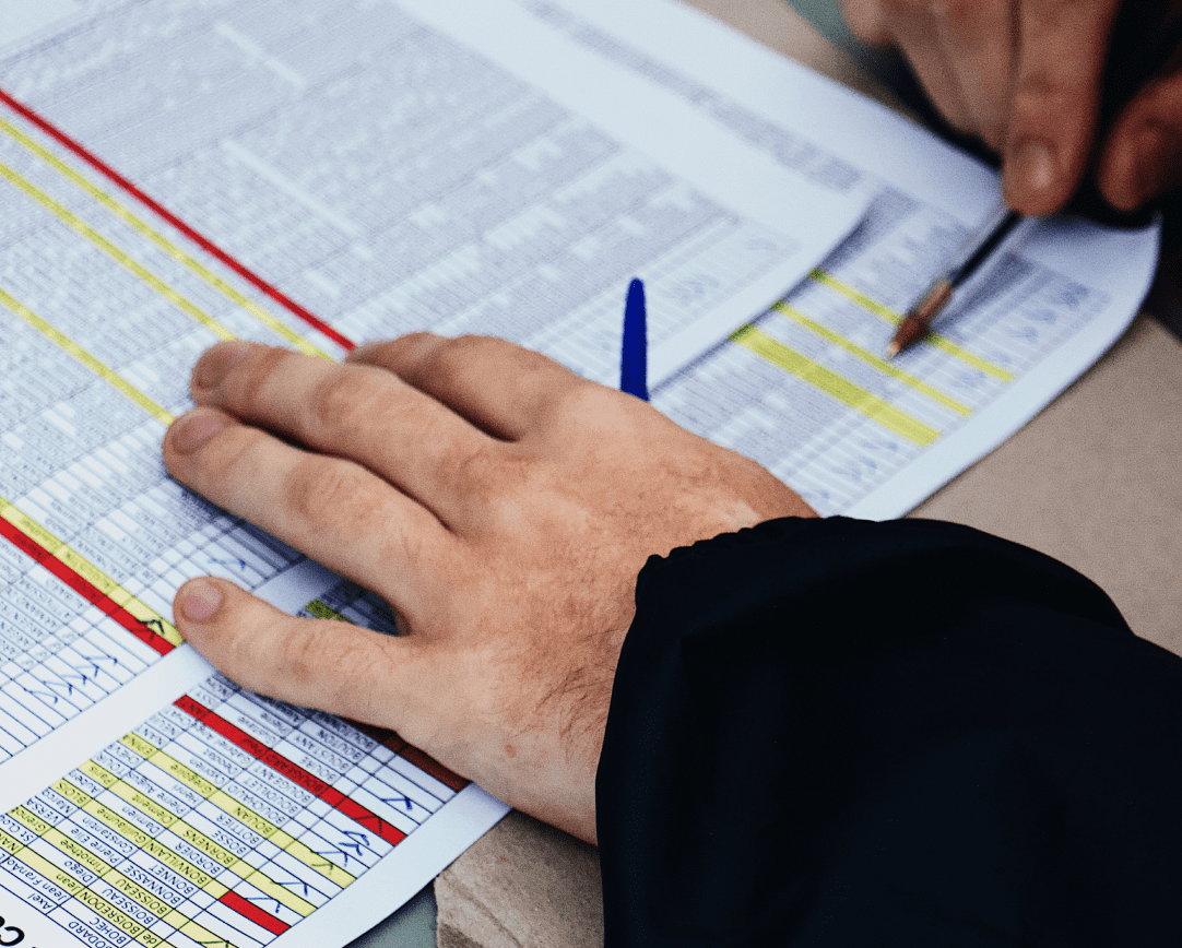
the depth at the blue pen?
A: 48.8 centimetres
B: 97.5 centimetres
A: 48.8 centimetres
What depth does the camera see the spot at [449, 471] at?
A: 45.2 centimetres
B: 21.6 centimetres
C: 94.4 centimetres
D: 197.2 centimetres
A: 45.2 centimetres
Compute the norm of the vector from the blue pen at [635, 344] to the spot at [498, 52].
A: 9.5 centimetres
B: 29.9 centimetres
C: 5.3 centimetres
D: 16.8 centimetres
D: 16.8 centimetres
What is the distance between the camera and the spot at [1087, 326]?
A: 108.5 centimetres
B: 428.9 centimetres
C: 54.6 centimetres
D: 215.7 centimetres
C: 54.6 centimetres
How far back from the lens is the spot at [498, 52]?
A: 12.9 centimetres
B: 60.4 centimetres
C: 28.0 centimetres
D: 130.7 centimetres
B: 60.4 centimetres
